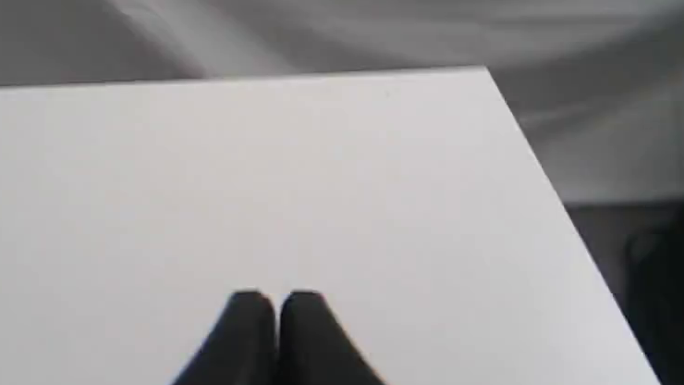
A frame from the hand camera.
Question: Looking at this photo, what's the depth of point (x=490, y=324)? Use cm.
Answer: 54.4 cm

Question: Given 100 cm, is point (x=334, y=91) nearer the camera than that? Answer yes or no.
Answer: yes

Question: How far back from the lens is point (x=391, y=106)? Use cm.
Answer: 69.0 cm

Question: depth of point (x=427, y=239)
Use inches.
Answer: 23.3 in

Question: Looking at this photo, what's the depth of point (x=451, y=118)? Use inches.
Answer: 27.7 in

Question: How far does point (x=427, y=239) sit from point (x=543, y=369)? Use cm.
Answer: 11.9 cm

